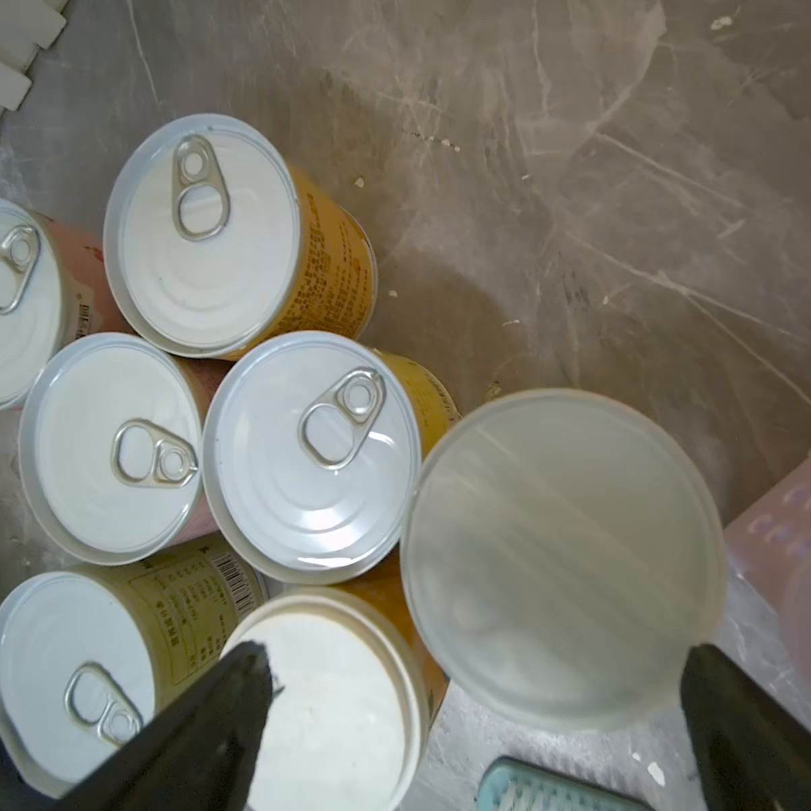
Is the tall can at (109, 437) left or right of the gripper, and by how much in centimetres? No need to be exact. Just the number. Use signs: + is right. Answer: -13
In the direction the gripper is pointing, how far off is the tall can at (109, 437) in centimetres? No need to be exact. Just the number. Answer: 8
